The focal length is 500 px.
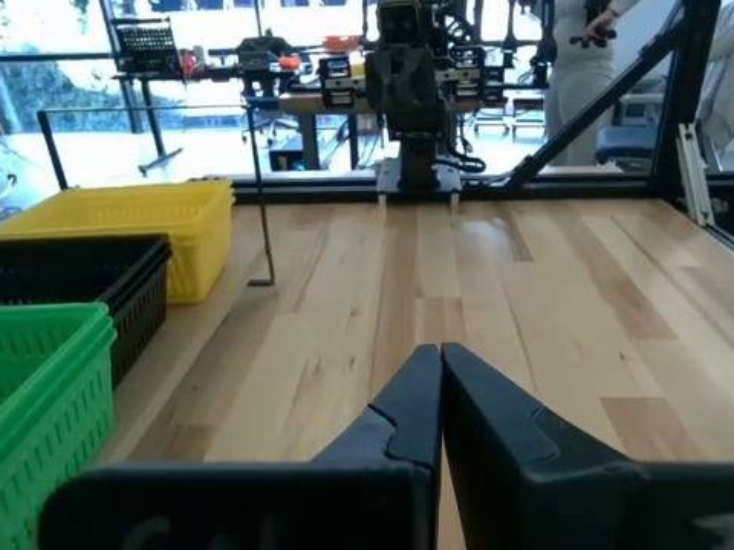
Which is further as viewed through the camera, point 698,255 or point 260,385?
point 698,255

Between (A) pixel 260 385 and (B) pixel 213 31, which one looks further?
(B) pixel 213 31

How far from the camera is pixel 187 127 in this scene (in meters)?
4.552

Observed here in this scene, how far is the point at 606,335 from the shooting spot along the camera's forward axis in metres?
0.412

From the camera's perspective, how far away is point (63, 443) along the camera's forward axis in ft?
0.744

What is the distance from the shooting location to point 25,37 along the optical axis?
406.0cm

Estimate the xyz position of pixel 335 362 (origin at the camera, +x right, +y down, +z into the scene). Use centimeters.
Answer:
(-2.5, 7.1, 40.2)

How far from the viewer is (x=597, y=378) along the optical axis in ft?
1.197

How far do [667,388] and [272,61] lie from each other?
4.664m

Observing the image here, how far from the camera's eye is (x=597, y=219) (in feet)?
2.134

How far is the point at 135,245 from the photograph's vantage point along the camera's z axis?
0.356 meters

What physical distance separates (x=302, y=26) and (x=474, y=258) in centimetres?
427.5

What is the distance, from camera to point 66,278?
36.6 centimetres

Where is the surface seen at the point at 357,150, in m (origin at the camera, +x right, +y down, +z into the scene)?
(-0.056, -0.760, 3.037)

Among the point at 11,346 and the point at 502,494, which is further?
the point at 11,346

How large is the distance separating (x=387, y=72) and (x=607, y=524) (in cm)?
54.2

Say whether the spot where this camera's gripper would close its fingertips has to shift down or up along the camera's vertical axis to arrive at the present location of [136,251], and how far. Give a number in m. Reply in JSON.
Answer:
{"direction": "up", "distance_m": 0.037}

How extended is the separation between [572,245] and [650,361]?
0.746 ft

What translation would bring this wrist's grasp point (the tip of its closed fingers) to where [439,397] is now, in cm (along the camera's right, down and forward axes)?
(-0.4, -0.1, -3.1)

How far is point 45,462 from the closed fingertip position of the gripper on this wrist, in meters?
0.192

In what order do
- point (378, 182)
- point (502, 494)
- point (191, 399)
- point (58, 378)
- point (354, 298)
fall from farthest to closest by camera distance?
1. point (378, 182)
2. point (354, 298)
3. point (191, 399)
4. point (58, 378)
5. point (502, 494)

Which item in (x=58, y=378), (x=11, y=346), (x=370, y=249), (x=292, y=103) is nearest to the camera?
(x=58, y=378)

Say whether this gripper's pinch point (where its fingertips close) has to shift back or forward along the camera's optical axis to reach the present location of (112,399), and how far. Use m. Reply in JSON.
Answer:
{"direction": "forward", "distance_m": 0.163}

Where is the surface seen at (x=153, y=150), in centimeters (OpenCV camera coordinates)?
(-177.2, -103.9, 421.4)

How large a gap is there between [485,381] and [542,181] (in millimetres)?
726

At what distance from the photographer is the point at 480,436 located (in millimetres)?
71

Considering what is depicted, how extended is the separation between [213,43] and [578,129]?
438.7 centimetres
